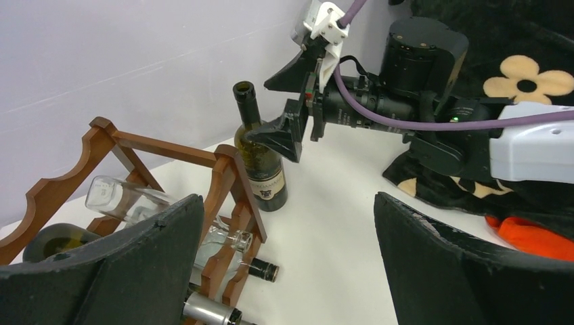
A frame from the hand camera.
If the wine rack @ (104, 140) gets towed away from the middle of the image, which side goes last, right or left? right
Within the frame, could more equal-width items be lined up side by side to the right of the wine rack @ (104, 140) than to its left? yes
